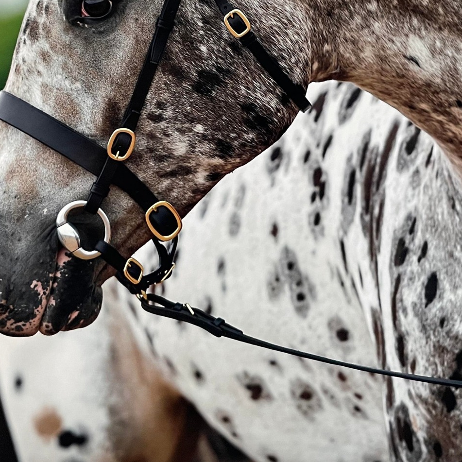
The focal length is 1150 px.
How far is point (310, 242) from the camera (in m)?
1.806
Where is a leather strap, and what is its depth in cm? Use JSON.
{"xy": [136, 98], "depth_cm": 129.8}
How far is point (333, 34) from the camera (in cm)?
135.8
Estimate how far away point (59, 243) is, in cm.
130.9
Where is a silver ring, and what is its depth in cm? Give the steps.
Position in the image: (74, 235)
Edges: (61, 208), (96, 256)
Span in the image = sqrt((96 - 61)**2 + (256 - 208)**2) = 59 px
True span ~ 6.7 cm
Depth = focal length * true span / span in the image = 1150 * 6.7 / 59 = 130.6 cm
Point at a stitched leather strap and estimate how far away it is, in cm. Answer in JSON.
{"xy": [257, 46], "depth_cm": 131.3}
